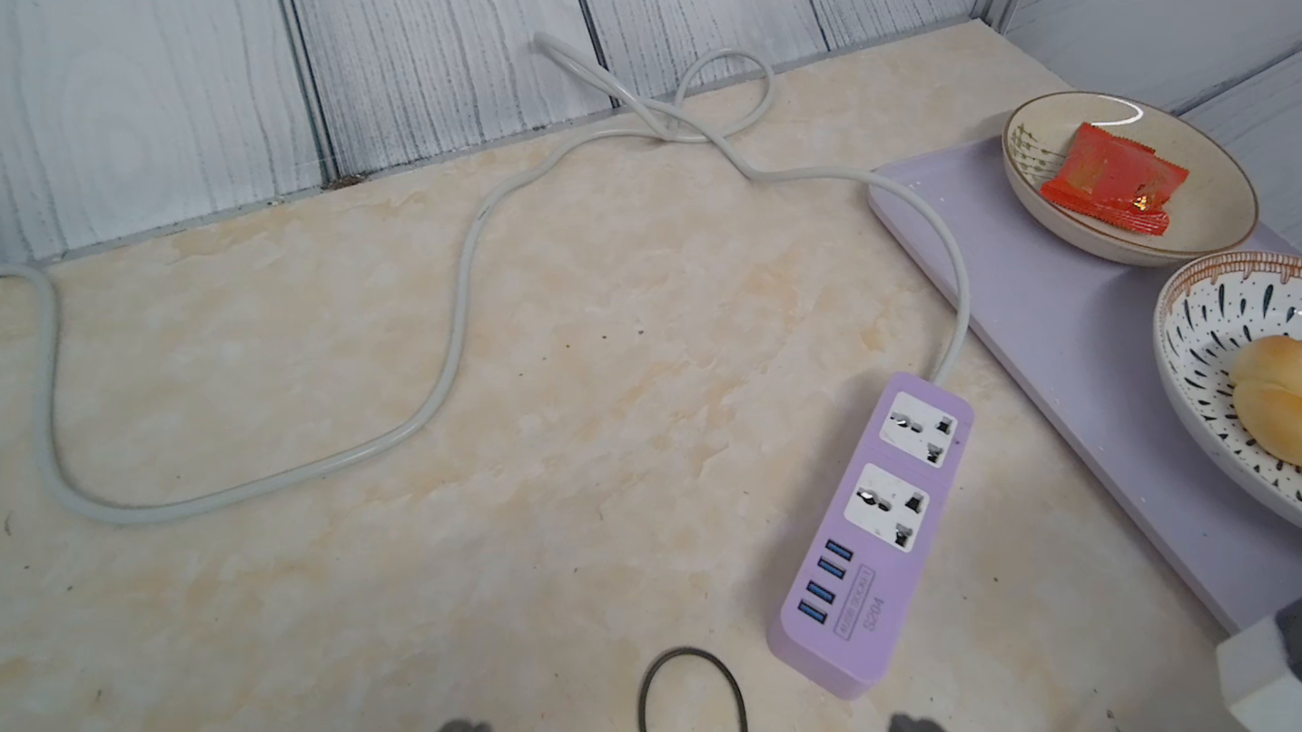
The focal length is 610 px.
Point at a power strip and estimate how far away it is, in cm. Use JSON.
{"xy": [882, 529], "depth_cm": 27.4}
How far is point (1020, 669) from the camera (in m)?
0.276
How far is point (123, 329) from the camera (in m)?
0.345
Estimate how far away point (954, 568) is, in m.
0.300
